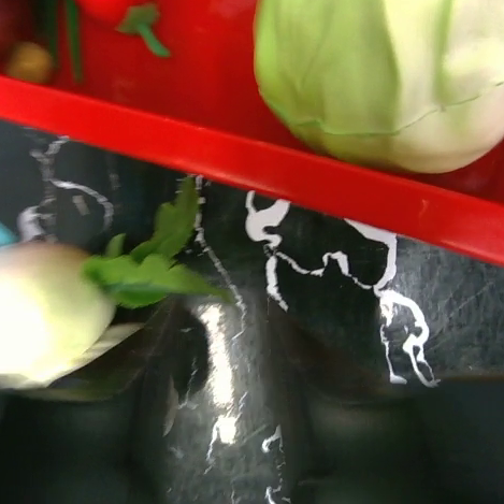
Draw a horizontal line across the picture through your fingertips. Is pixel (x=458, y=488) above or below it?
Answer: In the picture, pixel (x=458, y=488) is below the fingertips.
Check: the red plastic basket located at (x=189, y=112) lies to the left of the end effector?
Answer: Yes.
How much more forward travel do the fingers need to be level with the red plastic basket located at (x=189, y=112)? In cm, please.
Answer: Around 9.3 cm forward.
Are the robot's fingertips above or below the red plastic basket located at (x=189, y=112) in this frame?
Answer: The robot's fingertips appear below the red plastic basket located at (x=189, y=112) in the frame.
